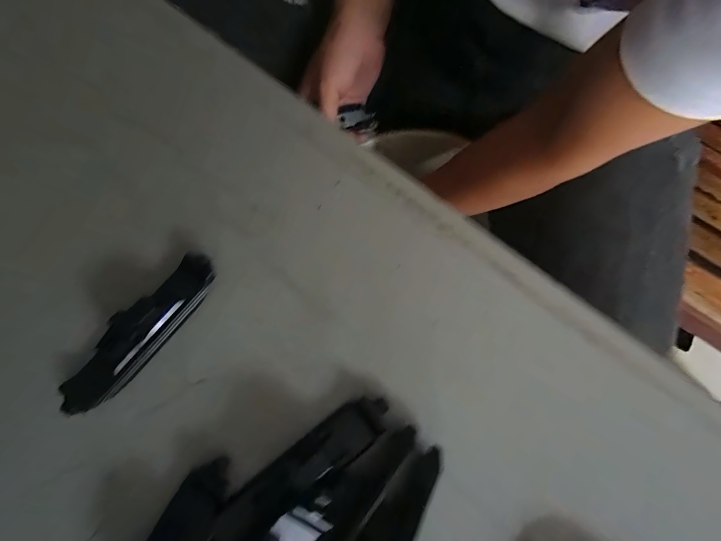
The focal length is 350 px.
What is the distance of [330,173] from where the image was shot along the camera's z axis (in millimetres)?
179

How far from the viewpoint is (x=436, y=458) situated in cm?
13.4

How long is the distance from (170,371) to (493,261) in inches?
6.07

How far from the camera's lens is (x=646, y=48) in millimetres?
161

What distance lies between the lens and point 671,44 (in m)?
0.15

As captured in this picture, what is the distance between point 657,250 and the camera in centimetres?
27.6

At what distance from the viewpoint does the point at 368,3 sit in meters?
0.30

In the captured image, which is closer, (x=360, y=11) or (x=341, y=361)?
(x=341, y=361)

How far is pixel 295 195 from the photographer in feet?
0.58

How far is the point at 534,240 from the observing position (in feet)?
1.06

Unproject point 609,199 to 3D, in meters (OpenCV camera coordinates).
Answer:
(0.210, -0.060, 0.297)

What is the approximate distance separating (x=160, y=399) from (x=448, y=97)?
407 mm

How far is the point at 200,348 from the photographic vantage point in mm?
156

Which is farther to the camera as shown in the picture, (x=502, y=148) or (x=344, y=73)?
(x=344, y=73)

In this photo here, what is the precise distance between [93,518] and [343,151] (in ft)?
0.62

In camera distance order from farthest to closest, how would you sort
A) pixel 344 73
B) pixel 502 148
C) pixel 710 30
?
pixel 344 73 → pixel 502 148 → pixel 710 30

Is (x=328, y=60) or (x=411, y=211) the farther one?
(x=328, y=60)

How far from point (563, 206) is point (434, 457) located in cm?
27.0

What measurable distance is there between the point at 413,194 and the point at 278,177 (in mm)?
69

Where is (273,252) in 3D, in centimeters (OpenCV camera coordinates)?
(-4.2, -0.9, 16.9)

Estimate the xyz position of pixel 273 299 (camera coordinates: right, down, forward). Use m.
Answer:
(-0.040, 0.014, 0.163)

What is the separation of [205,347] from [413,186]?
0.406ft

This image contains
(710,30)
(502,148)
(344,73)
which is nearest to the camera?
(710,30)
